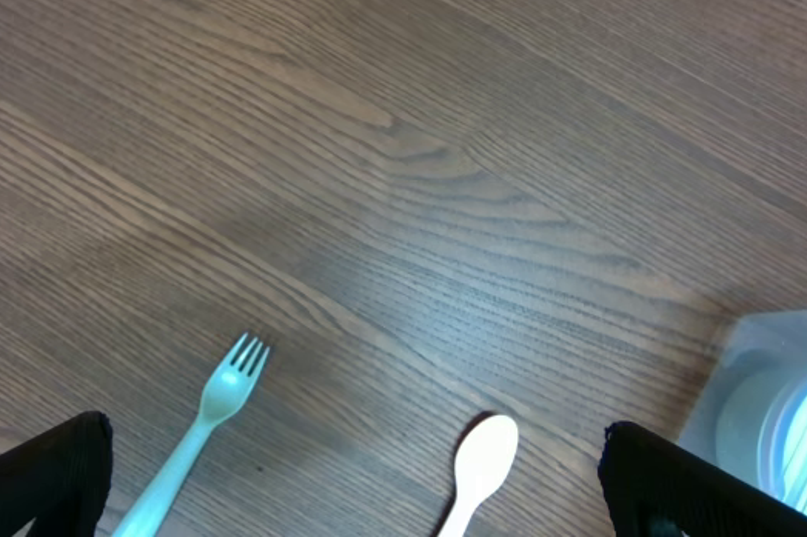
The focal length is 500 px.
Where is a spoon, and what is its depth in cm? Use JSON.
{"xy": [487, 450], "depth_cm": 30.5}
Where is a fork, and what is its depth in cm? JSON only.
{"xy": [233, 380], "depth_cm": 29.7}
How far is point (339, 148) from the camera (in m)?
0.322
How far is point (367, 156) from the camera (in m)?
0.323
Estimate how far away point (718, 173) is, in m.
0.336
